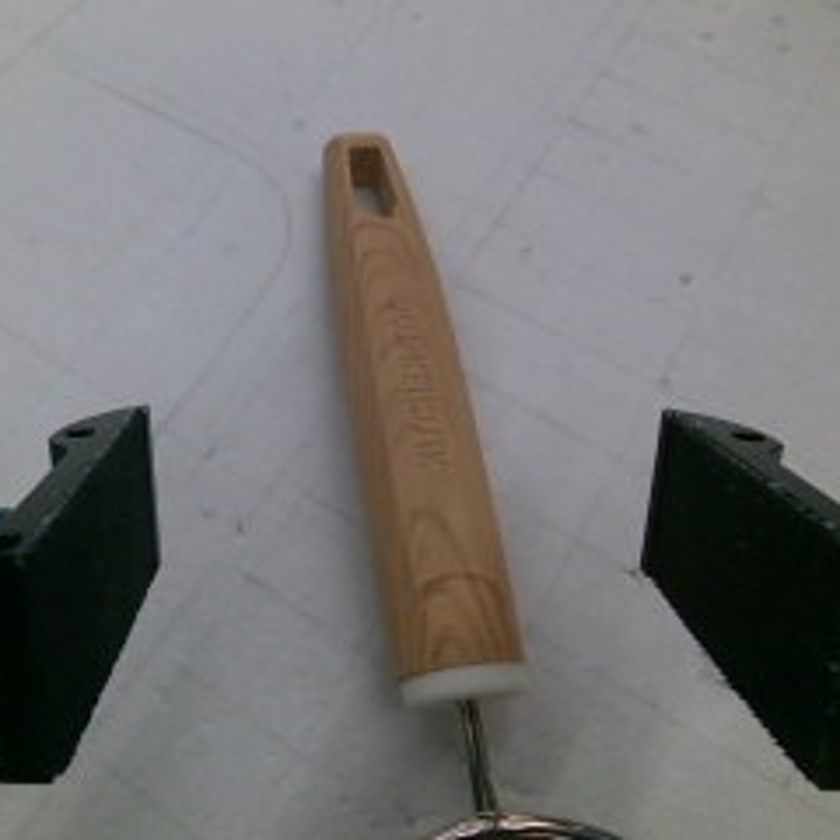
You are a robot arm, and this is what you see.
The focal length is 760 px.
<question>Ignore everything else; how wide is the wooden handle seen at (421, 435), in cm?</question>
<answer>around 2.1 centimetres</answer>
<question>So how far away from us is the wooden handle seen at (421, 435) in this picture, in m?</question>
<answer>around 0.131 metres</answer>
